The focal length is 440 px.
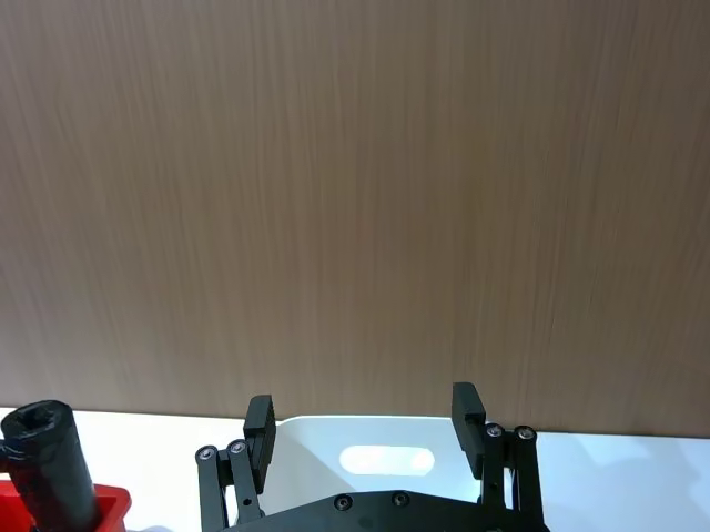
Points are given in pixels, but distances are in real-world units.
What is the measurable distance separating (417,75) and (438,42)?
0.030 metres

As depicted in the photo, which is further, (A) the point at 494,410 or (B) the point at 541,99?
(A) the point at 494,410

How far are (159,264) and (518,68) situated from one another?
1.310ft

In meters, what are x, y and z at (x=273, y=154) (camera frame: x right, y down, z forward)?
(-0.075, -0.106, 0.413)

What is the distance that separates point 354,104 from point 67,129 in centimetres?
28.5

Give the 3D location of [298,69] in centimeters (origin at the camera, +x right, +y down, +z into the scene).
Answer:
(-4.7, -17.4, 38.3)

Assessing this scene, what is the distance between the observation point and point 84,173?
0.440 m

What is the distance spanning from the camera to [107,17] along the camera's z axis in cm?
38.4

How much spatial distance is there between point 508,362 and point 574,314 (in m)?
0.085

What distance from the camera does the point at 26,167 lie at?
445 mm

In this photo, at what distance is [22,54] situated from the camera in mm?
404

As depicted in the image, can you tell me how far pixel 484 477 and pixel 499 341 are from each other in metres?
0.361

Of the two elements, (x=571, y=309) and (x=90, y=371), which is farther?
(x=90, y=371)

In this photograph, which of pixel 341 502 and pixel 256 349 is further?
pixel 256 349

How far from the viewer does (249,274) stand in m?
0.464

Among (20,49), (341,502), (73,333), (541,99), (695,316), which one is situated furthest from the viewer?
(73,333)

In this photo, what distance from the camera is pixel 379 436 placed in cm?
36.3

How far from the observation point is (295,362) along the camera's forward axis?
1.642 ft

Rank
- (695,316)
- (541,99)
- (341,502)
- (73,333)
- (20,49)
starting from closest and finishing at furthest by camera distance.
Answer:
(341,502) < (541,99) < (20,49) < (695,316) < (73,333)

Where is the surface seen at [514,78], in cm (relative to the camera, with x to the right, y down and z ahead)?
(13.7, -16.0, 36.7)

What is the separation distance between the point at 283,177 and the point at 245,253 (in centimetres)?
9.1

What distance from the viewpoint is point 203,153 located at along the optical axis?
420 millimetres

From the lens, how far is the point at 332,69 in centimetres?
38.0
